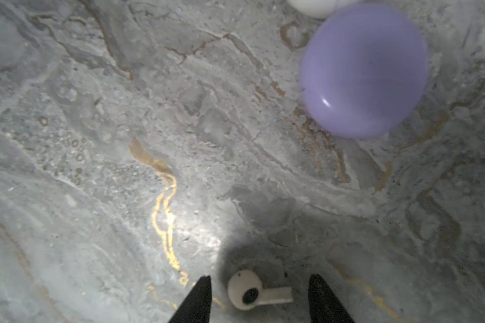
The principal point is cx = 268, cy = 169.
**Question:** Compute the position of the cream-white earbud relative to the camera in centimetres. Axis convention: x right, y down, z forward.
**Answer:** (-0.5, 5.6, 10.0)

